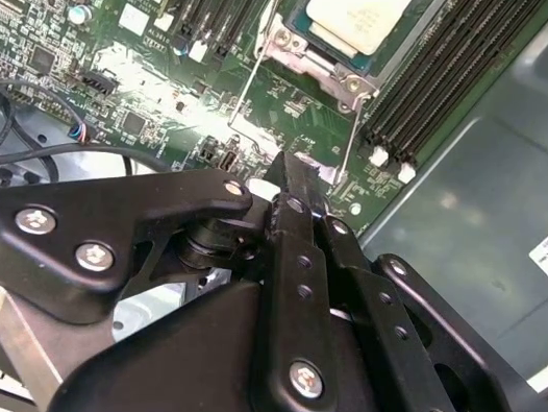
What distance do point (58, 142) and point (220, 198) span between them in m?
0.199

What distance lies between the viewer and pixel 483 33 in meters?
0.219

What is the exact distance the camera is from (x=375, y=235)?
27.6cm

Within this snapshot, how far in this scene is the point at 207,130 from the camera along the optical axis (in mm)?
247

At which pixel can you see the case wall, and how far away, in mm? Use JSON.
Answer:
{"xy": [472, 161], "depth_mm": 224}

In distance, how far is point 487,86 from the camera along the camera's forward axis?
0.236 meters

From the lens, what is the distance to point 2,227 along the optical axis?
6.4cm

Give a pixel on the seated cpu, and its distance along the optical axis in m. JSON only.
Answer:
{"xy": [363, 2], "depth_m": 0.206}

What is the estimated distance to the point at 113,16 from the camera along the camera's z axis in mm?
214

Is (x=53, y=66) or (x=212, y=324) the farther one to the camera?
(x=53, y=66)

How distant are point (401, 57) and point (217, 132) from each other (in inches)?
4.44

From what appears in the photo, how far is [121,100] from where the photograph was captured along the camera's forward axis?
23.7 cm

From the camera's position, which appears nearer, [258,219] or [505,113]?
[258,219]

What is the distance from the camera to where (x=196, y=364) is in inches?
2.52

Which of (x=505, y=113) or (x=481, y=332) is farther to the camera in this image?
(x=505, y=113)

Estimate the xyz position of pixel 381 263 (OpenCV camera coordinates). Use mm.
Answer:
(31, 17, 121)

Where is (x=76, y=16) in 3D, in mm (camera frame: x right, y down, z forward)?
(-102, -98, 207)

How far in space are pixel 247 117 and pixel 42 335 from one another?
0.640 feet
